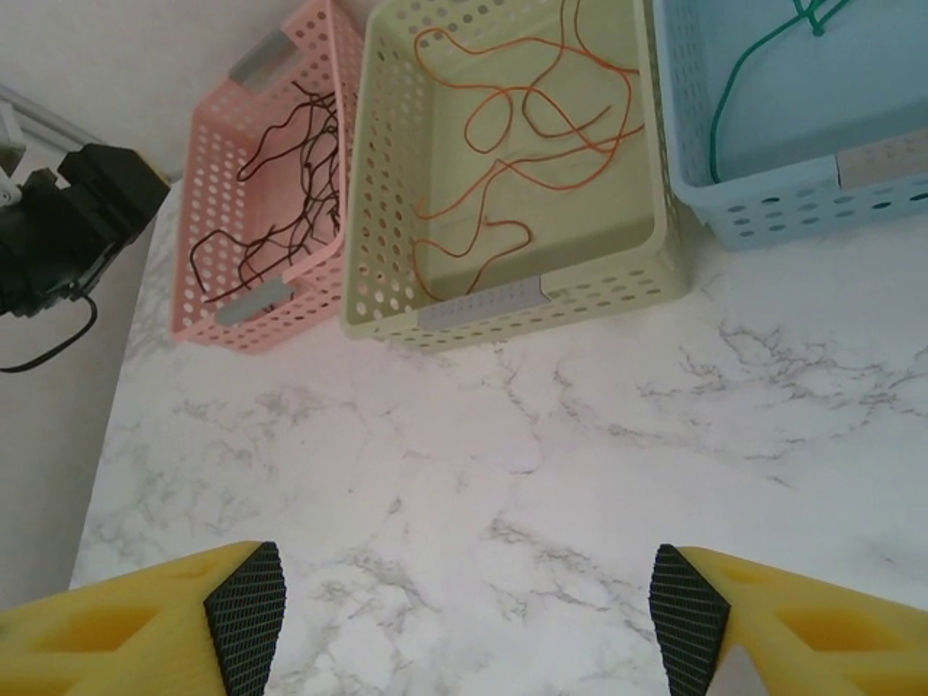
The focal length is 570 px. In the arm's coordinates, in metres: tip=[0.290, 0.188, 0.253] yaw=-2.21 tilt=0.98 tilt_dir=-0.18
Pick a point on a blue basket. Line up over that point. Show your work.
Blue basket: at (783, 203)
Going straight down, the gripper lands at: (741, 581)
Gap right in the picture ≈ 0.057 m
Gap up in the picture ≈ 0.165 m
Picture right, in the arm's axes = (cos(yaw), sin(yaw)) = (cos(-2.21), sin(-2.21)) = (-0.597, -0.803)
Picture up, in the arm's axes = (-sin(yaw), cos(yaw)) = (0.803, -0.597)
Move = gap right × picture right + gap up × picture up = 0.057 × (-0.597, -0.803) + 0.165 × (0.803, -0.597) = (0.098, -0.144) m
Goal = tip + move = (0.290, 0.188) + (0.098, -0.144) = (0.388, 0.044) m
Length of the move = √(0.098² + (-0.144)²) = 0.174 m
Lined up before the move (within 0.02 m)? 0.174 ≥ 0.02, so no
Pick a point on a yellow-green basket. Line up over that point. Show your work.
Yellow-green basket: at (480, 305)
Going straight down, the gripper lands at: (741, 581)
Gap right in the picture ≈ -0.093 m
Gap up in the picture ≈ 0.140 m
Picture right, in the arm's axes = (cos(yaw), sin(yaw)) = (cos(-2.21), sin(-2.21)) = (-0.597, -0.803)
Picture up, in the arm's axes = (-sin(yaw), cos(yaw)) = (0.803, -0.597)
Move = gap right × picture right + gap up × picture up = -0.093 × (-0.597, -0.803) + 0.140 × (0.803, -0.597) = (0.168, -0.009) m
Goal = tip + move = (0.290, 0.188) + (0.168, -0.009) = (0.458, 0.179) m
Length of the move = √(0.168² + (-0.009)²) = 0.168 m
Lined up before the move (within 0.02 m)? 0.168 ≥ 0.02, so no
